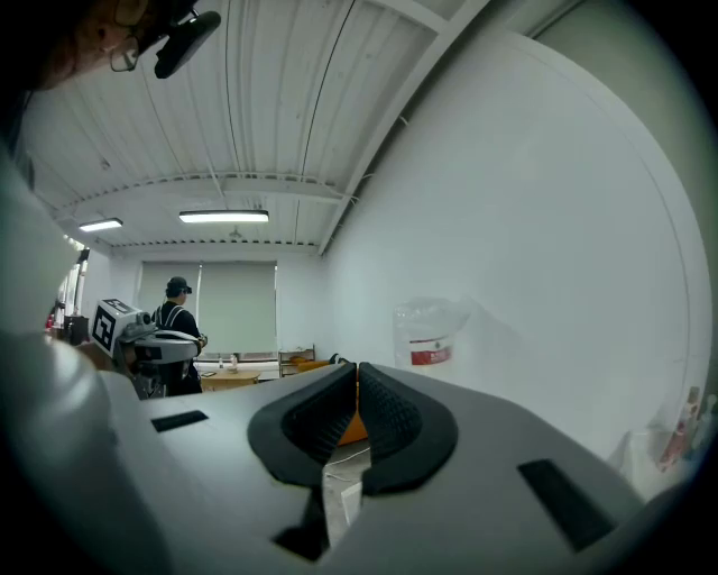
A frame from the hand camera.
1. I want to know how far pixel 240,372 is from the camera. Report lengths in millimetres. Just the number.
2158
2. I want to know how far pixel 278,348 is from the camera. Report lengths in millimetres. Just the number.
2869
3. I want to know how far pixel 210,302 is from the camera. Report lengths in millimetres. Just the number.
2741
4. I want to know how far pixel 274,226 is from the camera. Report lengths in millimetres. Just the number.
2535
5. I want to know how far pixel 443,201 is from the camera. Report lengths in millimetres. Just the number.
755
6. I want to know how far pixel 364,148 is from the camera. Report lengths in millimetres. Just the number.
1243
